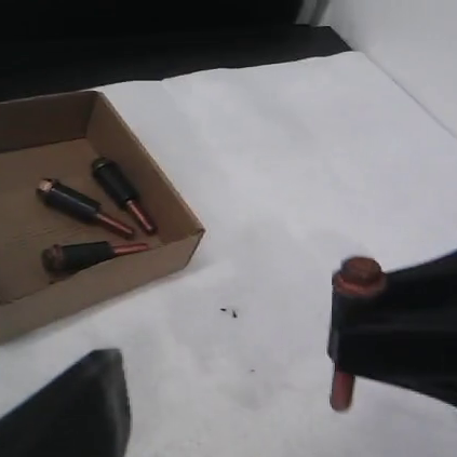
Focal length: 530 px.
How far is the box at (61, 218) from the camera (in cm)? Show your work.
Real span ≈ 16.4 cm
Edge pixels: (13, 101), (96, 303)
Apparent span = √((96 − 13)² + (303 − 101)²) = 218 px
Depth = focal length × real span / apparent span = 530 × 16.4 / 218 = 39.9 cm
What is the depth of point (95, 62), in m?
0.525
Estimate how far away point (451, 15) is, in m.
0.674
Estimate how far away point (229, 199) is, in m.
0.488
